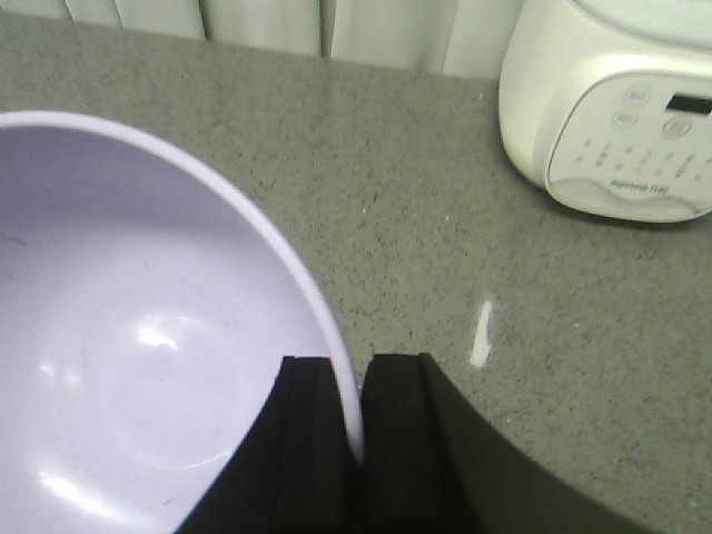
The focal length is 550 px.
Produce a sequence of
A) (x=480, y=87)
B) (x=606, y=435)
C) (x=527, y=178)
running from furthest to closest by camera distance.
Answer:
(x=480, y=87), (x=527, y=178), (x=606, y=435)

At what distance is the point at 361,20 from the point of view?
0.573 metres

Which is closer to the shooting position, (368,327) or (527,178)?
(368,327)

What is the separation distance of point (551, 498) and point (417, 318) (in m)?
0.354

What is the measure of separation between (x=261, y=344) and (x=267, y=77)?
1.601ft

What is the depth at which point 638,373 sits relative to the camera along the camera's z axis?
1.321ft

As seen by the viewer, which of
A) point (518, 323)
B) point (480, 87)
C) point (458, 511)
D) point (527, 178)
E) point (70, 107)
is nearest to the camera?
point (458, 511)

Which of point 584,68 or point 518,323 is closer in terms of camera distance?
point 584,68

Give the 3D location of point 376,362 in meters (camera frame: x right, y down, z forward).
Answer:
(0.005, 0.023, 0.111)

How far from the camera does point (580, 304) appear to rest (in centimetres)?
43.6

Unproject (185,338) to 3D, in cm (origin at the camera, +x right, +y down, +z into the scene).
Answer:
(-4.9, 2.6, 16.1)

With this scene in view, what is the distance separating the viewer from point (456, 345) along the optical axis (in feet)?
1.341

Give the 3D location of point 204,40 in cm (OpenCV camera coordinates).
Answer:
(-16.6, -23.3, 62.0)

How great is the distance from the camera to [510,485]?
0.231ft

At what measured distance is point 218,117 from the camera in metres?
0.546

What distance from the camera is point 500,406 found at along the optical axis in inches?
15.03

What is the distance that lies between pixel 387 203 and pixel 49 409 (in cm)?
35.9

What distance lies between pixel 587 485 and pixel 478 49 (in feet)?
1.381

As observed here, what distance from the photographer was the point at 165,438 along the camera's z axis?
0.543 feet

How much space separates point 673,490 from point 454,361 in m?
0.156

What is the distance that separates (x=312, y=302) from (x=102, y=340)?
0.091 metres

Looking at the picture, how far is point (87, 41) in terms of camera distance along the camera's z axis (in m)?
0.607

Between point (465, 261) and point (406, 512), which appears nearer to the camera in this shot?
point (406, 512)
